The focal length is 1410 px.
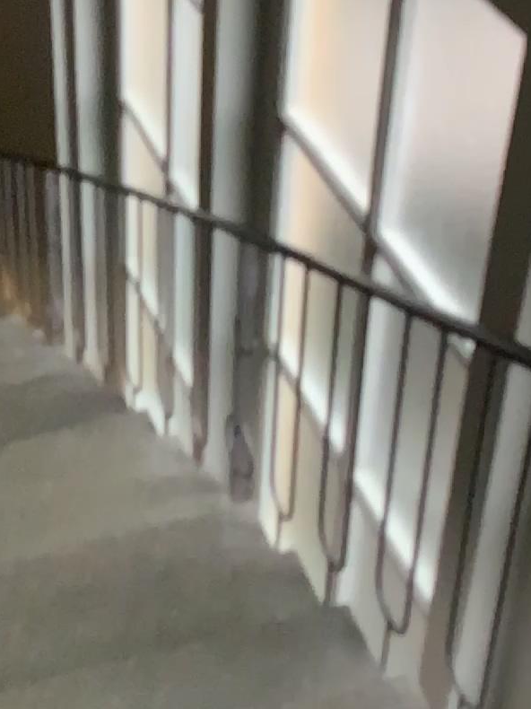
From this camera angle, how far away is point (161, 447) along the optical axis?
14.9ft

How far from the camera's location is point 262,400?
3.69 meters

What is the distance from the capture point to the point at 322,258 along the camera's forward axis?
12.6 ft

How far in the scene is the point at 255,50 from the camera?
4013mm

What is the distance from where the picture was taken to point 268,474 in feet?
12.2

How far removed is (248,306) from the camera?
12.7ft

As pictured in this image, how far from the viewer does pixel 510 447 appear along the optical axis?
8.84ft
